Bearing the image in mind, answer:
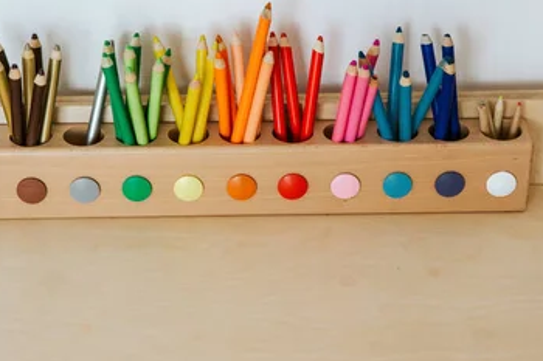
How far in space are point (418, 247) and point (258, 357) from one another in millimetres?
186

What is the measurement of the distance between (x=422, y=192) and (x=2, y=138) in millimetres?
362

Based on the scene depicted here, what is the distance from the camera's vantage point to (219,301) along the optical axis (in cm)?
86

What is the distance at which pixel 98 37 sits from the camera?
3.10 feet

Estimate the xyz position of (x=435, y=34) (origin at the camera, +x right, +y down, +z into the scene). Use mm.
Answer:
(140, -125, 941)

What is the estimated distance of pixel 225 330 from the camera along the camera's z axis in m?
0.83

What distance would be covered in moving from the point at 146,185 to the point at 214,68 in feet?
0.38

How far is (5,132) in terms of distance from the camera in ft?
3.10

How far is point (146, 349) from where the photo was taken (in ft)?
2.67

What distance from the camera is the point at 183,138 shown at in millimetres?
920

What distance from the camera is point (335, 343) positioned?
0.81 meters

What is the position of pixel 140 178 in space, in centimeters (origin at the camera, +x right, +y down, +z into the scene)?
(-11, 0, 93)

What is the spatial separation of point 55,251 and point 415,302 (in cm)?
30

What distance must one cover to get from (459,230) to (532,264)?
2.8 inches

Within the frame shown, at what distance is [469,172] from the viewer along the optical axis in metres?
0.93

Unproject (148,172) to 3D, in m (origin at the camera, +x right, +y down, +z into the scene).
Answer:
(-0.10, -0.01, 0.92)

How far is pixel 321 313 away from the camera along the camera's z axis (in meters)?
0.84

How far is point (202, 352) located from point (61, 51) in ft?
0.98
